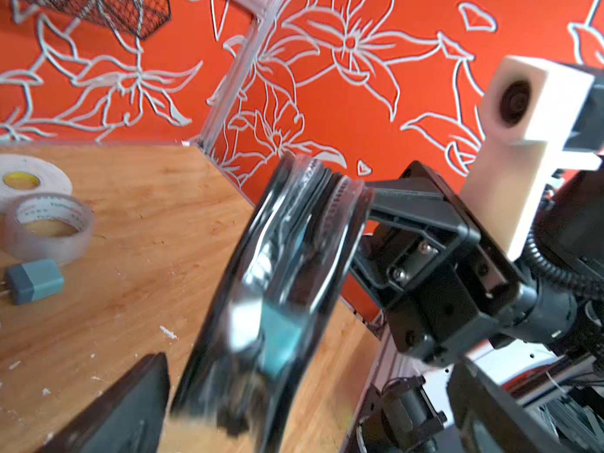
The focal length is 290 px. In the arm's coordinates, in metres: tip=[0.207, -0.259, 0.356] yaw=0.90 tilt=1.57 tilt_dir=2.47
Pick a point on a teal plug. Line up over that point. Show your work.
Teal plug: at (34, 279)
Going straight down, the gripper lands at: (306, 376)
Offset right in the picture ≈ -0.203 m
Offset up in the picture ≈ 0.214 m
Picture right, in the arm's axes = (cos(yaw), sin(yaw)) = (cos(0.90), sin(0.90)) = (0.622, 0.783)
Picture up, in the arm's axes = (-sin(yaw), cos(yaw)) = (-0.783, 0.622)
Move = offset right × picture right + offset up × picture up = -0.203 × (0.622, 0.783) + 0.214 × (-0.783, 0.622) = (-0.294, -0.026) m
Target = tip + move = (0.207, -0.259) + (-0.294, -0.026) = (-0.087, -0.285) m
Length of the move = √((-0.294)² + (-0.026)²) = 0.295 m
Lined up already (within 0.02 m)? 0.295 ≥ 0.02, so no
